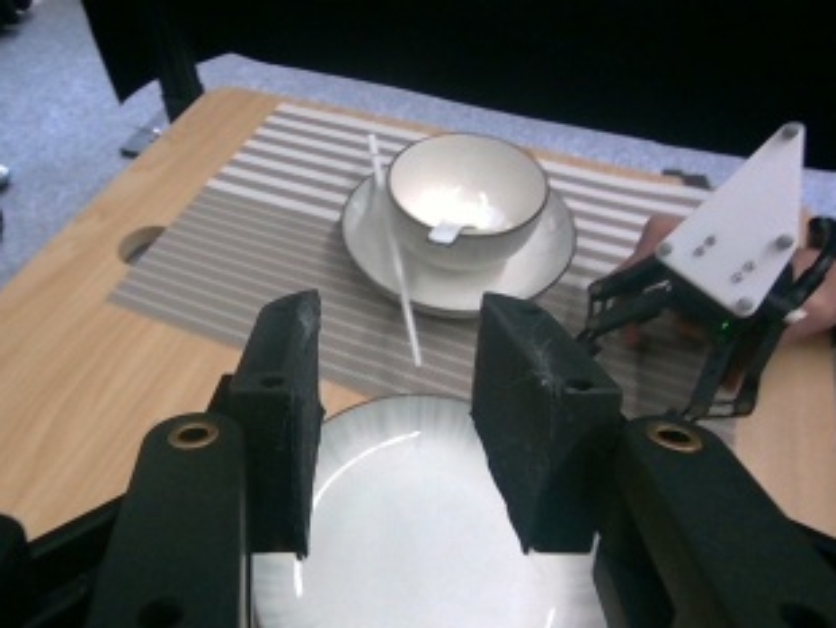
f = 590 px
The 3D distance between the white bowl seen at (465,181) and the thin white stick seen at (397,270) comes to 103 mm.
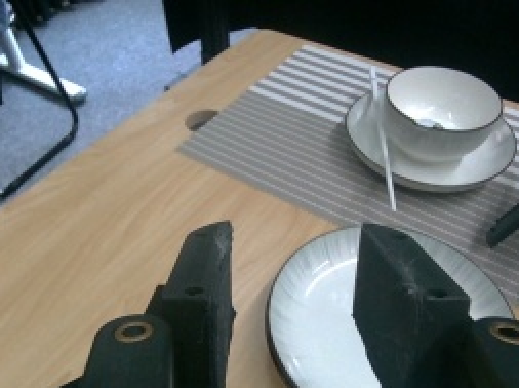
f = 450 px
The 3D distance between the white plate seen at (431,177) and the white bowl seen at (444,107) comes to 85 mm.
